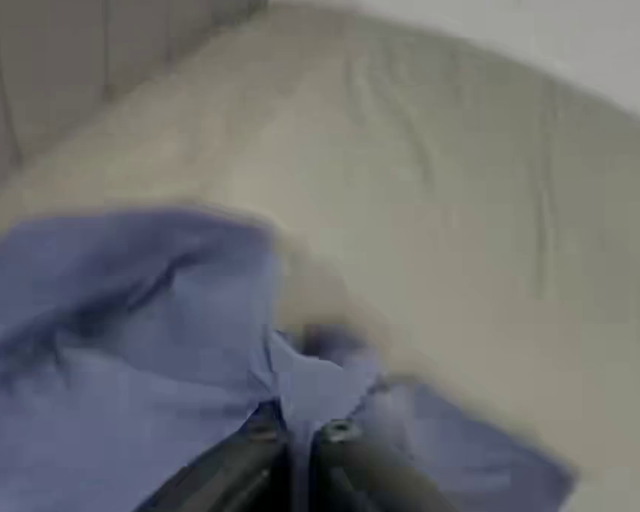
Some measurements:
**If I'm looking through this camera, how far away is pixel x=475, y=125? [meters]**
0.634 m.

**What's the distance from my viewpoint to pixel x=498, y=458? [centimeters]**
26.4 cm.

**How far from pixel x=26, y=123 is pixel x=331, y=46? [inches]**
24.0 in.

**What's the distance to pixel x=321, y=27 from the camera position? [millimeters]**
878 mm.

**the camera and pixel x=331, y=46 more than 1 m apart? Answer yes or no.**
No.

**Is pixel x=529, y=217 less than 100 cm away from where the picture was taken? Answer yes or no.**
Yes.

